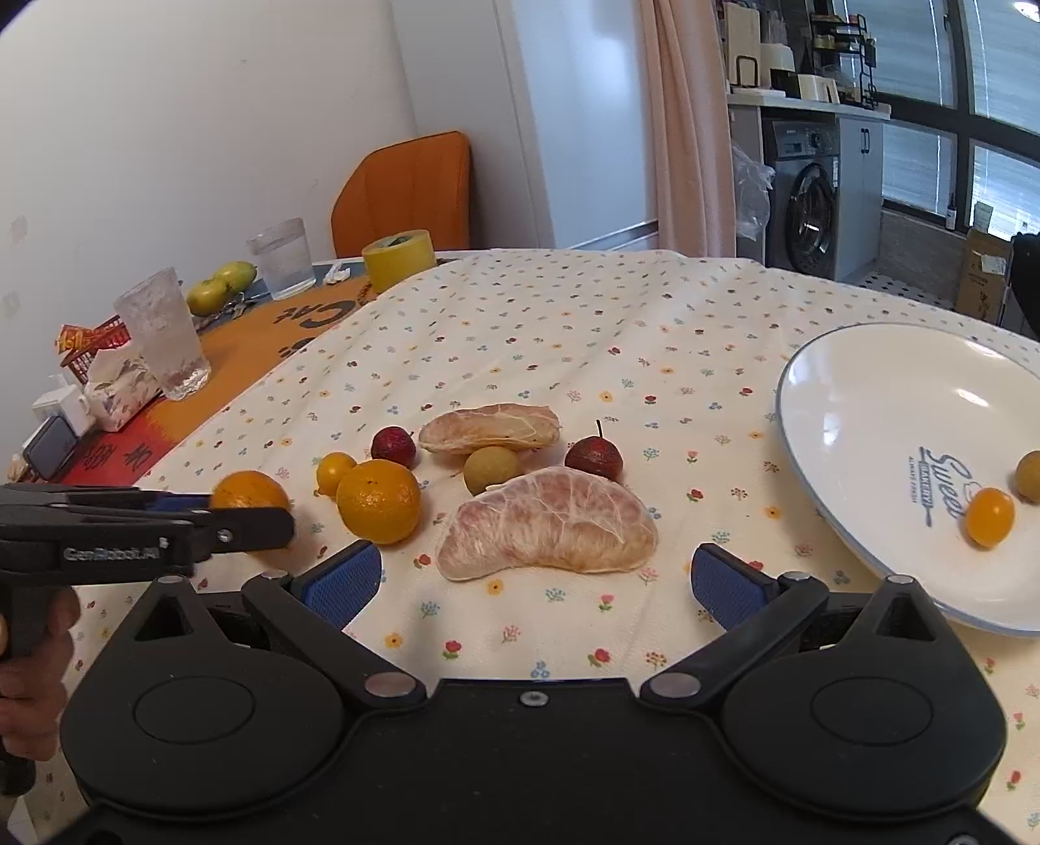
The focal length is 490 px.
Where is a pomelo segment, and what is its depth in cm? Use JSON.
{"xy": [550, 525], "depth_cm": 19.3}
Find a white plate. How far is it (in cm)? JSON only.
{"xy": [878, 390], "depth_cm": 21.8}
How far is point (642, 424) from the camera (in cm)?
25.3
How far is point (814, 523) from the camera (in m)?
0.182
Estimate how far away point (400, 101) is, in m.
1.085
